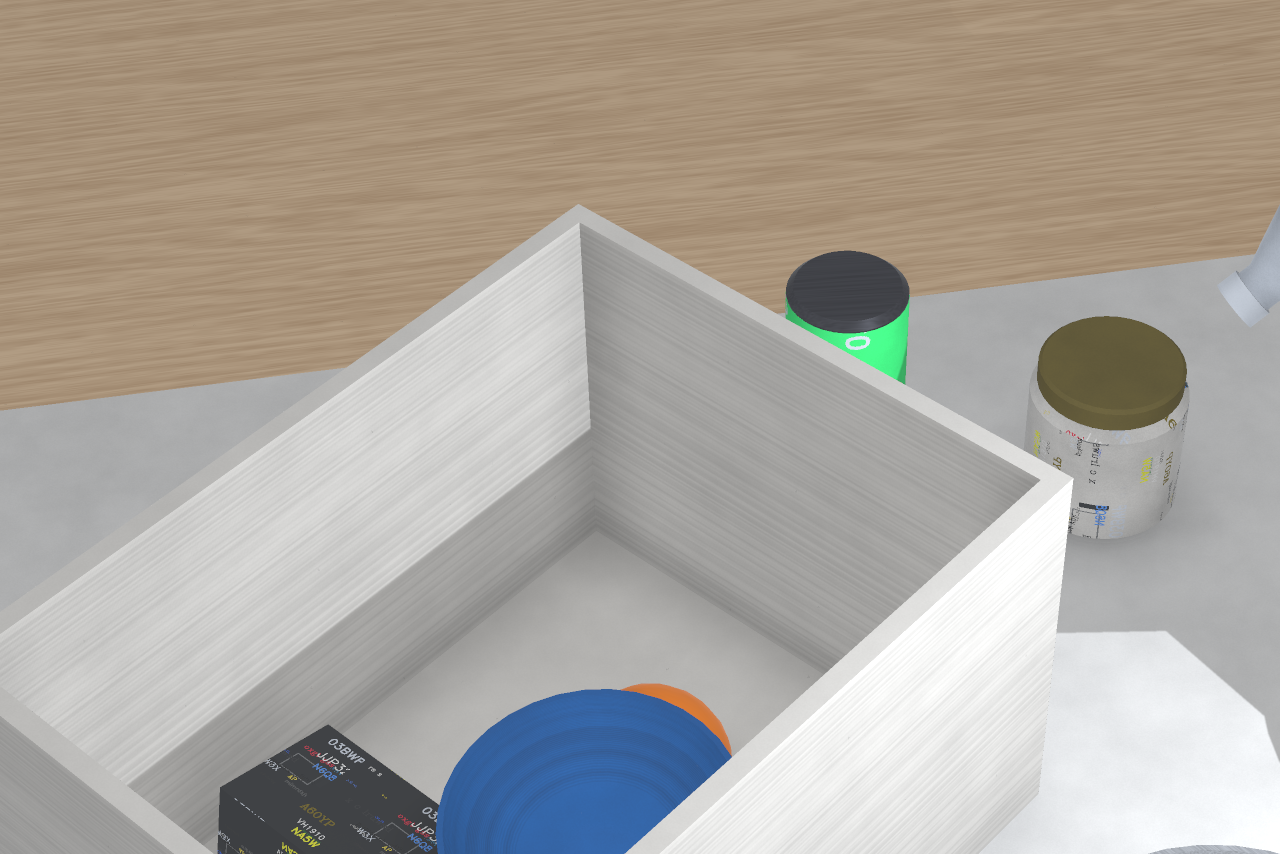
Depth to the jar at pixel (1110, 421), please.
1.44 metres
How far into the scene is the spot at pixel (571, 477), counting from the camera?
1.47 metres
Depth order question: does the spot at pixel (1272, 447) come after the spot at pixel (205, 537) going away from the camera?
yes
Need depth of the spot at pixel (506, 833) from the camera.
1.27 metres
